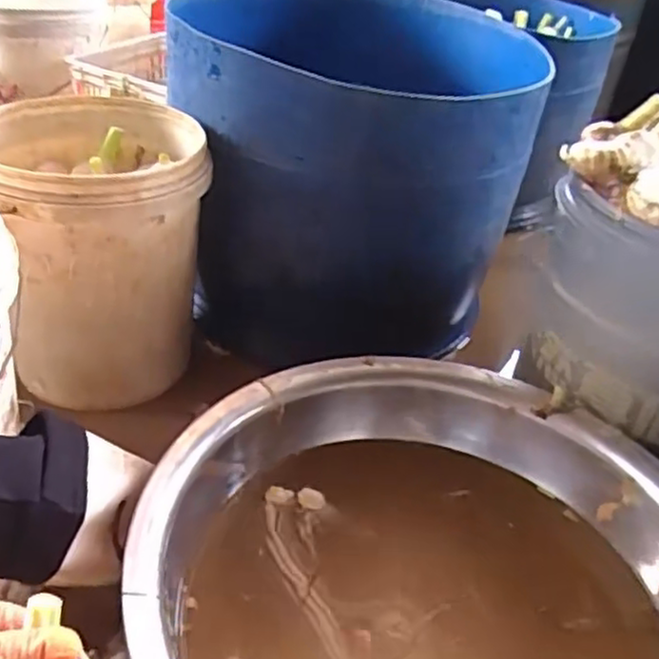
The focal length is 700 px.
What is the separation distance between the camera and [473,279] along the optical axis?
1.192 m

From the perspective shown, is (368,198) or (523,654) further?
(368,198)

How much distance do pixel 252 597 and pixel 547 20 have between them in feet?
5.672

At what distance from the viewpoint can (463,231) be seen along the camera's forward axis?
3.486 ft

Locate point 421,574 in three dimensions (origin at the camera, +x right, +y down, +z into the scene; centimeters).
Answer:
(9.6, 25.7, 76.2)

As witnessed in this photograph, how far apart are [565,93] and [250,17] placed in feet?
2.325

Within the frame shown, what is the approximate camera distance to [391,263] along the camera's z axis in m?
1.078

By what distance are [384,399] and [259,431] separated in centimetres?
17.0

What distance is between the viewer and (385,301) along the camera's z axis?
3.810 ft

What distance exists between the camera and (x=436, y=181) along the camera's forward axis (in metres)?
0.975

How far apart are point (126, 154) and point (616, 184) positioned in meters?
0.704

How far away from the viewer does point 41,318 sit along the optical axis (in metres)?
0.927

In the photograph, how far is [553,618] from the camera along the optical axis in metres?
0.743

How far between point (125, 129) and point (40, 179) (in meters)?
0.289

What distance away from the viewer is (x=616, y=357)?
0.835 metres

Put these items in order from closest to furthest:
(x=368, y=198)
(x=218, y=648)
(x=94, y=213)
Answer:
(x=218, y=648)
(x=94, y=213)
(x=368, y=198)

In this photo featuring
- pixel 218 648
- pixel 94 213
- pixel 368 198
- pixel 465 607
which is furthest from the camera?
pixel 368 198

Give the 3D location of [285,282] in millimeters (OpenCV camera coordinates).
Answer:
(-71, -76, 1133)

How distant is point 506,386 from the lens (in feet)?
2.914

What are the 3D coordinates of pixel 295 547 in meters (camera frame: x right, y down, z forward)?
(-0.038, 0.235, 0.771)

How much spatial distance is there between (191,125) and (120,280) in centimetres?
26.6

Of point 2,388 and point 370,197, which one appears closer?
point 2,388

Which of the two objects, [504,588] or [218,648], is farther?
[504,588]
